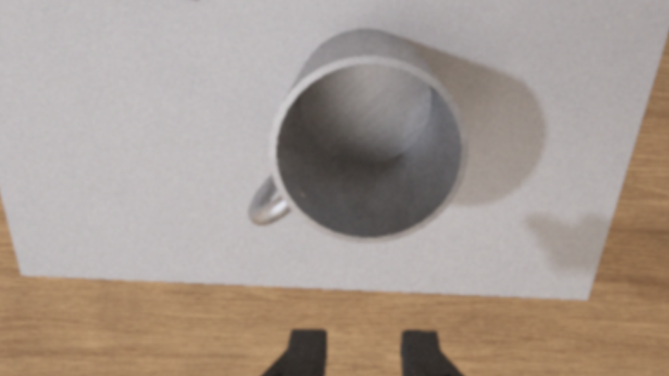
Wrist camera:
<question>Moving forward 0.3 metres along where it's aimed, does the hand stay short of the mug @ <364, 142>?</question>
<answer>No.</answer>
